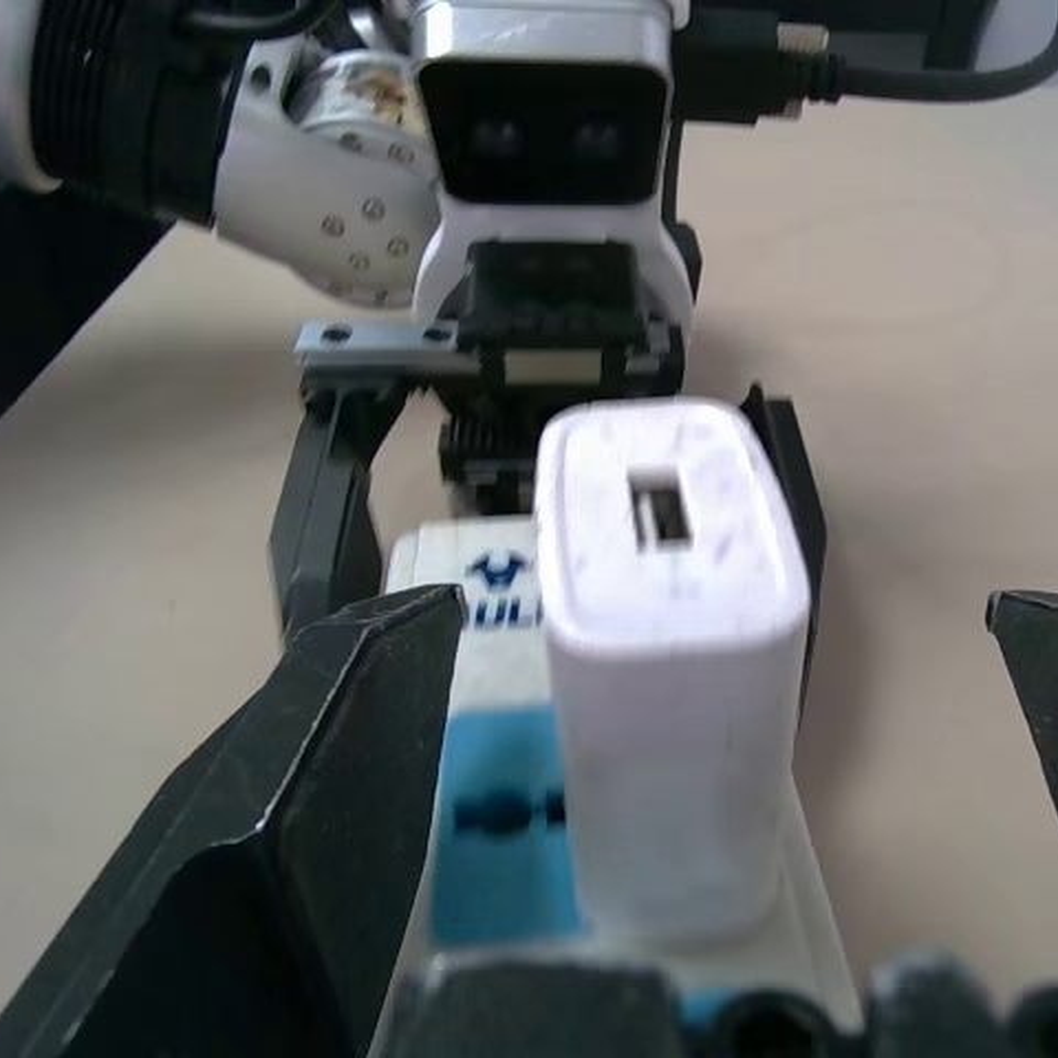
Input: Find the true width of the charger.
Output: The charger: about 0.024 m.
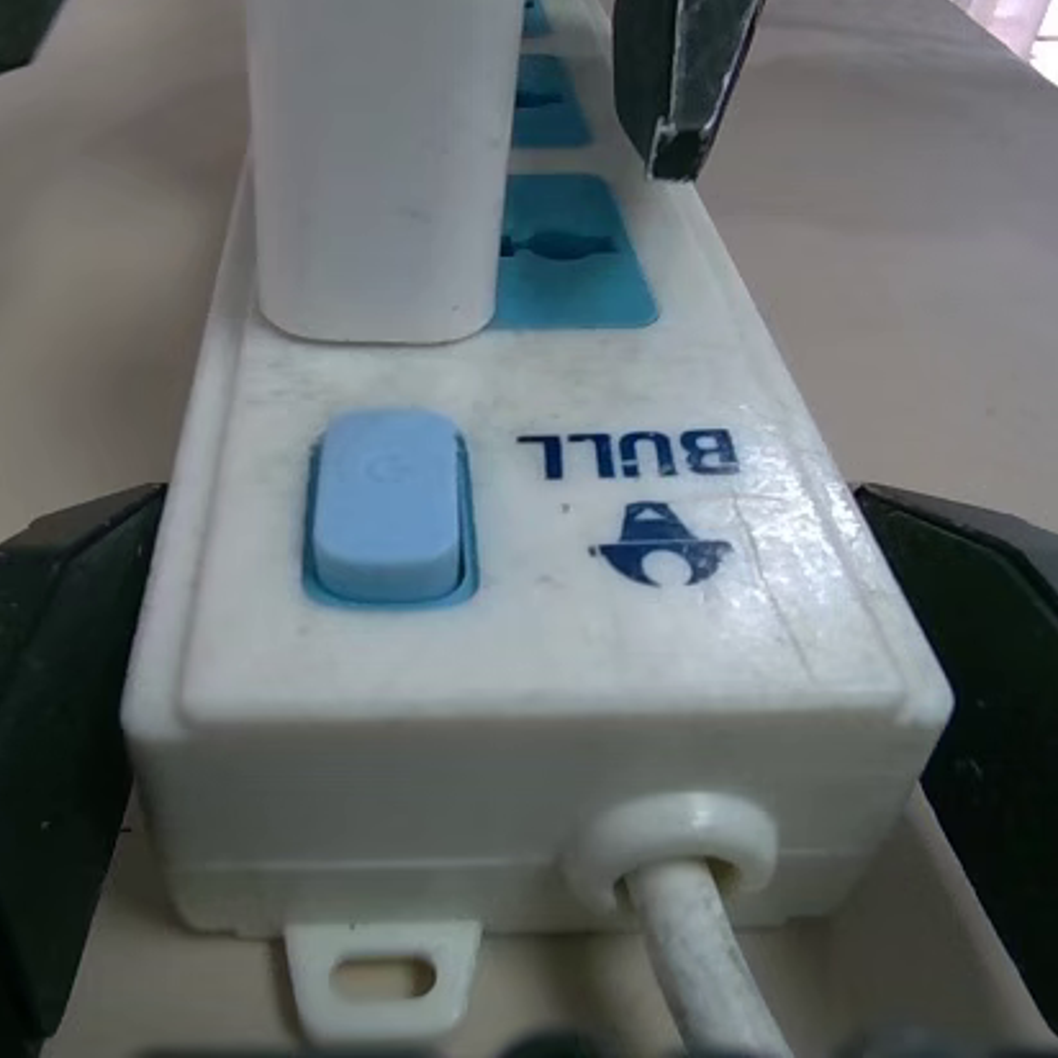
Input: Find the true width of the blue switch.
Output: The blue switch: about 0.012 m.
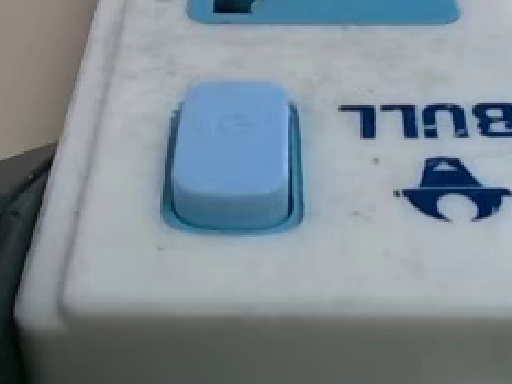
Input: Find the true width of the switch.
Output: The switch: about 0.011 m.
